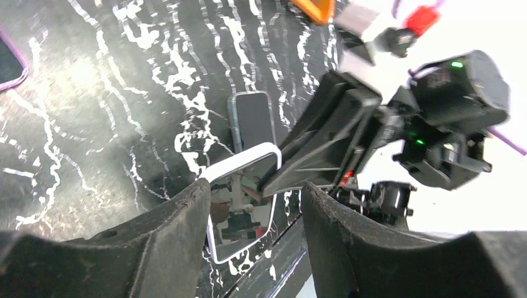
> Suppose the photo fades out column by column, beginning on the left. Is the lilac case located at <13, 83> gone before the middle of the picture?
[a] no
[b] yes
b
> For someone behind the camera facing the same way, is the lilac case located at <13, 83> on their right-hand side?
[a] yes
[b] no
b
